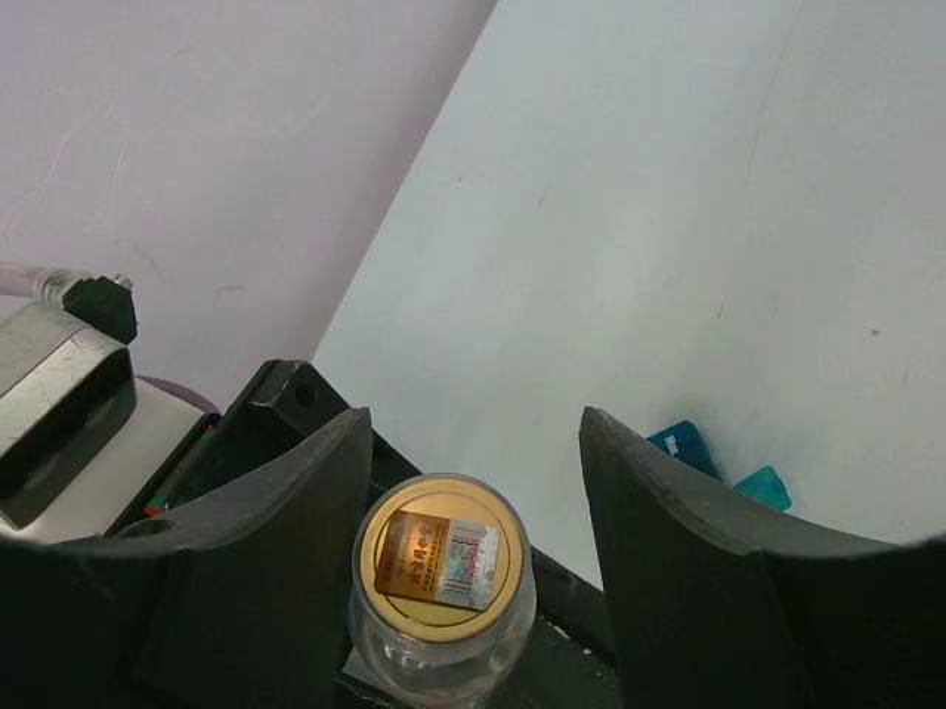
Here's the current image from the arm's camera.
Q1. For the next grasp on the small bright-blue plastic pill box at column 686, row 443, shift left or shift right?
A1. Right.

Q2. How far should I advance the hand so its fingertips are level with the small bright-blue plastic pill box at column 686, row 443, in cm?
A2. 13.3 centimeters.

